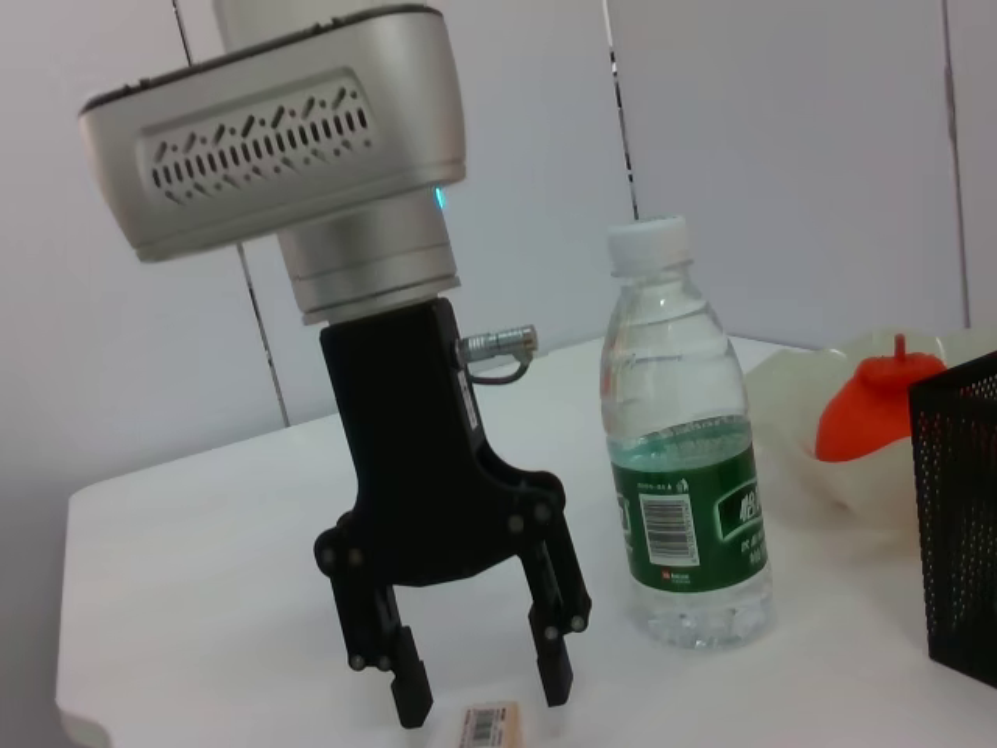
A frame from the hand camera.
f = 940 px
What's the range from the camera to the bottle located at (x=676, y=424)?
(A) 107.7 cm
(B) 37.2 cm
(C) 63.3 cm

(B) 37.2 cm

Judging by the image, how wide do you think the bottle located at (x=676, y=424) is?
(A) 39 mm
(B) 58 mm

(B) 58 mm

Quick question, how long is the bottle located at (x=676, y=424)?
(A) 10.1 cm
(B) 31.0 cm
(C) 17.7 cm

(C) 17.7 cm

